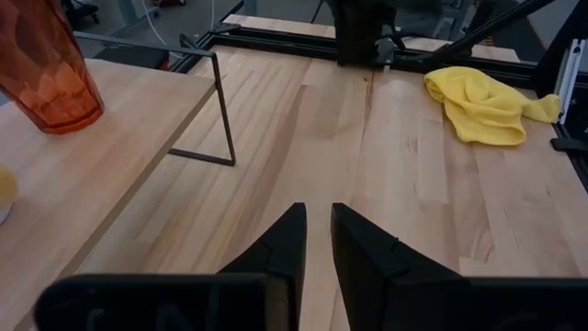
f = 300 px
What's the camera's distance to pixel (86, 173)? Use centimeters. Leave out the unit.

25.1

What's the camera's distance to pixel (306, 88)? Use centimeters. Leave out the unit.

60.8

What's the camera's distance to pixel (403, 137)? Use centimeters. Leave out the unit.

51.6

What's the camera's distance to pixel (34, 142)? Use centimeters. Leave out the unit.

27.5

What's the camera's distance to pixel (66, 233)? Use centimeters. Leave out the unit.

21.3

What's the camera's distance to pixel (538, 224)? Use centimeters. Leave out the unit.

40.1

